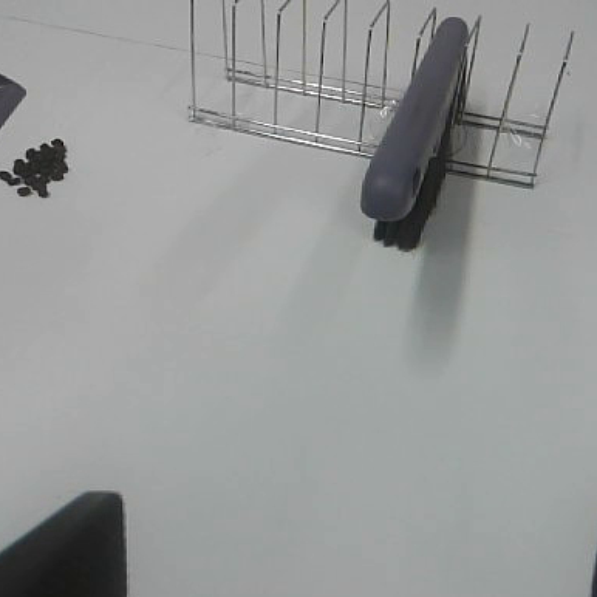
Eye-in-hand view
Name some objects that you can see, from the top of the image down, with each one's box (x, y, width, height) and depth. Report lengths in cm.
1. metal wire rack: [189, 0, 385, 189], 69.7 cm
2. dark gray brush: [360, 17, 109, 206], 39.4 cm

